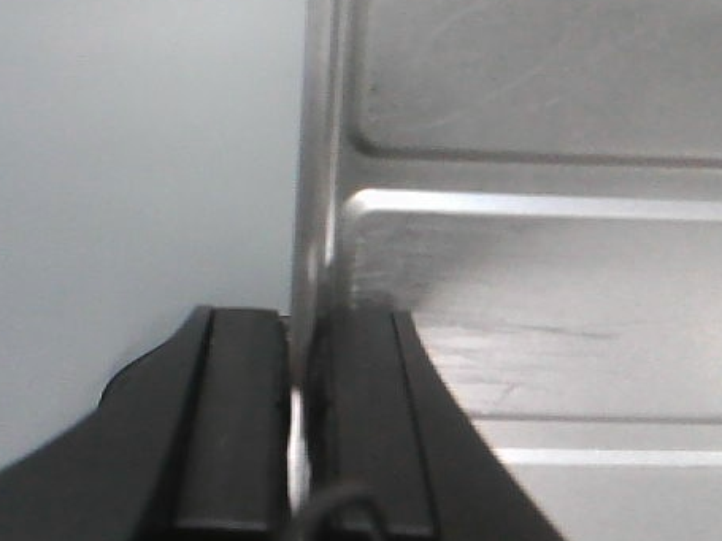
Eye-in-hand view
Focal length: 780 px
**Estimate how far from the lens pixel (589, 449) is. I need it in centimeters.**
15.8cm

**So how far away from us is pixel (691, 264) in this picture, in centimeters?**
15.5cm

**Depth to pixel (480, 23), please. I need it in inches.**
5.2in

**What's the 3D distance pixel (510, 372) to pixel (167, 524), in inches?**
3.7in

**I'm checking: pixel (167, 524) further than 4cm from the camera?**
yes

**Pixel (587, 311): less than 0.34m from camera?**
yes

